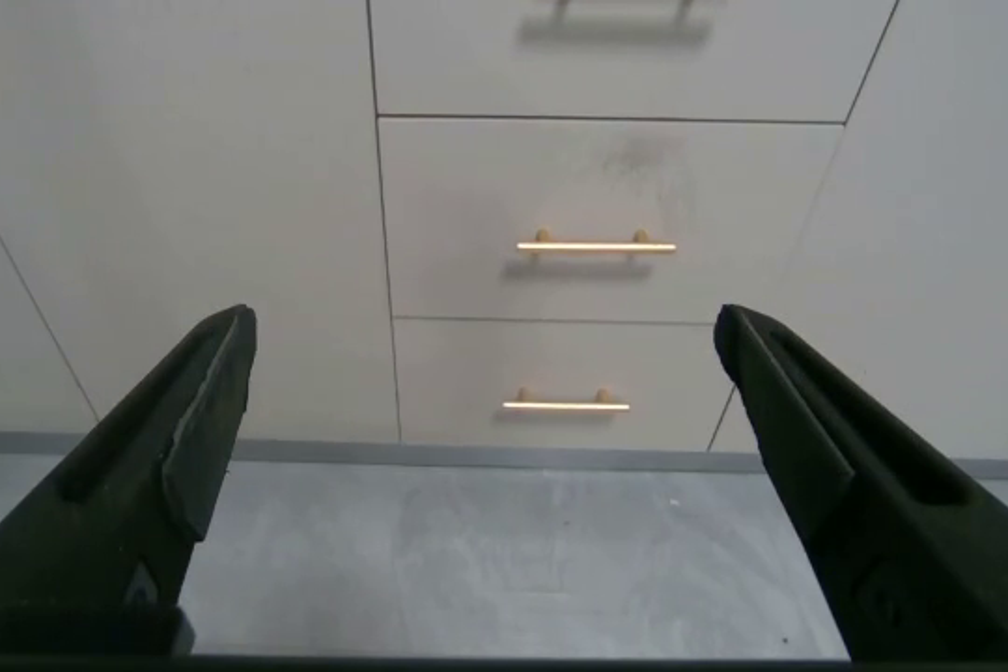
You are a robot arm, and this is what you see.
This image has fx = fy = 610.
In the real world, the longest dimension of the white drawer at pixel <491, 180> is about 422mm.
In this image, the depth of the white drawer at pixel <491, 180> is roughly 587mm.
